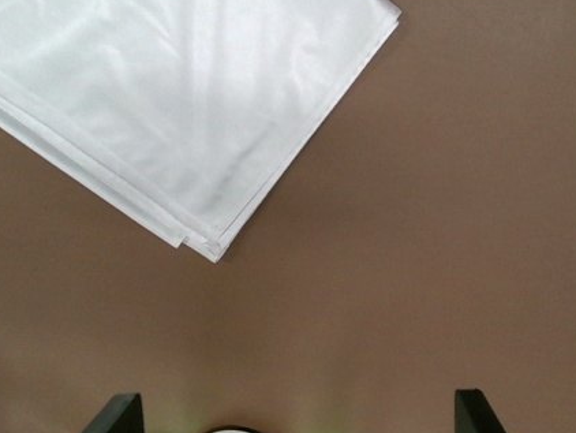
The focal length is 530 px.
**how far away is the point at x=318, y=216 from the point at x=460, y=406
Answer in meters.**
0.407 m

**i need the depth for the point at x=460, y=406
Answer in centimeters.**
13.8 cm

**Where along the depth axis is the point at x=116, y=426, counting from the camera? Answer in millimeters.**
138 mm

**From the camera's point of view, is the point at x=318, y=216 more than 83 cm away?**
No

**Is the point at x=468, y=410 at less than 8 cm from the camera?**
No

